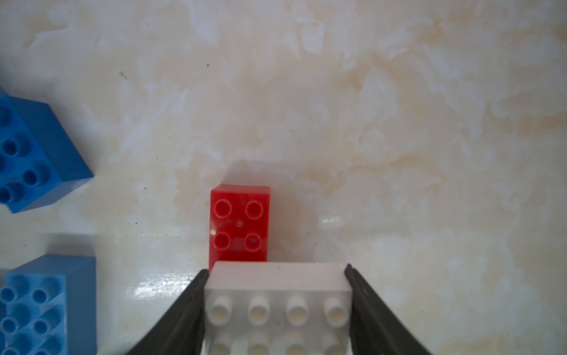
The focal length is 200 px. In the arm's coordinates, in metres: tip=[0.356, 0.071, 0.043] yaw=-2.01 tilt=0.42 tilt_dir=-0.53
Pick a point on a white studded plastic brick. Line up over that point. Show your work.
White studded plastic brick: pixel (278, 307)
Spot straight below the gripper: (278, 285)
Offset right in the picture ≈ -0.001 m
Offset up in the picture ≈ 0.003 m
Picture right, in the arm's axes = (cos(yaw), sin(yaw)) = (cos(-2.01), sin(-2.01)) = (-0.425, -0.905)
Picture up, in the arm's axes = (-sin(yaw), cos(yaw)) = (0.905, -0.425)
Move = offset right * picture right + offset up * picture up = -0.001 * (-0.425, -0.905) + 0.003 * (0.905, -0.425) = (0.003, 0.000) m
New position = tip + move = (0.356, 0.071) + (0.003, 0.000) = (0.359, 0.071) m
Distance to move = sqrt(0.003^2 + 0.000^2) = 0.003 m
Lined up before the move (within 0.02 m)? 0.003 < 0.02, so yes
